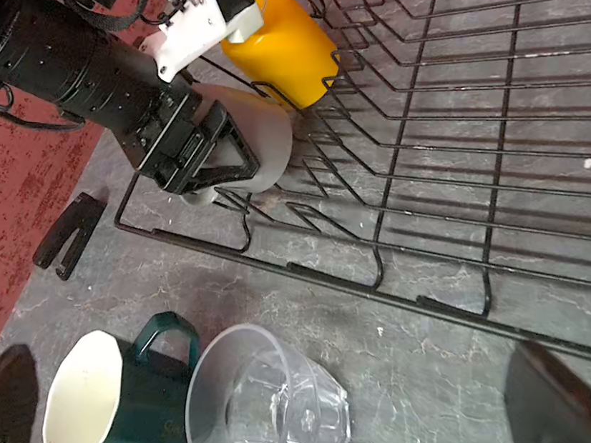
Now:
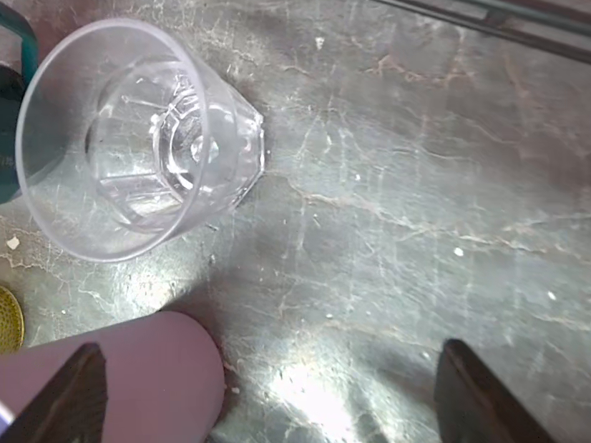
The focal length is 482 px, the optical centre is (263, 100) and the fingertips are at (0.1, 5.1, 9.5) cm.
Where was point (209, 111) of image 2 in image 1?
[309, 390]
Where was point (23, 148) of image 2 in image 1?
[190, 422]
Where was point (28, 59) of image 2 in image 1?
[193, 354]
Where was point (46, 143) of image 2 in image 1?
[203, 416]
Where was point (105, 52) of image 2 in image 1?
[238, 346]
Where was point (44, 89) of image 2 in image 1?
[202, 376]
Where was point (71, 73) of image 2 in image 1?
[218, 363]
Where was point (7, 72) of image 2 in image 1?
[179, 363]
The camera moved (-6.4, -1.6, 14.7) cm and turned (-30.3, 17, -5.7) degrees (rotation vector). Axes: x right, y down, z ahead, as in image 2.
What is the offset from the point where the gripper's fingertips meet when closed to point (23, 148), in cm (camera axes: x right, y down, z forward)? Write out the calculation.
Same point in image 1: (190, 422)
Lens distortion: small, but non-square pixels can throw off triangulation
Depth ~ 18.9 cm
Right of the camera = (x - centre x) * depth / focal length = (23 - 263) * 18.9 / 482 = -9.4 cm
Down from the camera = (y - centre y) * depth / focal length = (148 - 100) * 18.9 / 482 = 1.9 cm
From the fingertips = (right, down, depth) - fingertips = (-9.4, 1.9, 18.9) - (0.1, 5.1, 9.5) = (-9.5, -3.2, 9.4) cm
Would closing now pinch that exact spot? no
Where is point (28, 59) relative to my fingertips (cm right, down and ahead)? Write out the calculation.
Same point in image 1: (193, 354)
Lens distortion: small, but non-square pixels can throw off triangulation
Depth ~ 24.5 cm
Right of the camera ~ -11.9 cm
Down from the camera ~ -1.9 cm
From the fingertips = (right, down, depth) - fingertips = (-11.9, -1.9, 24.5) - (0.1, 5.1, 9.5) = (-12.0, -7.0, 15.0) cm
Would closing now pinch that exact spot? no
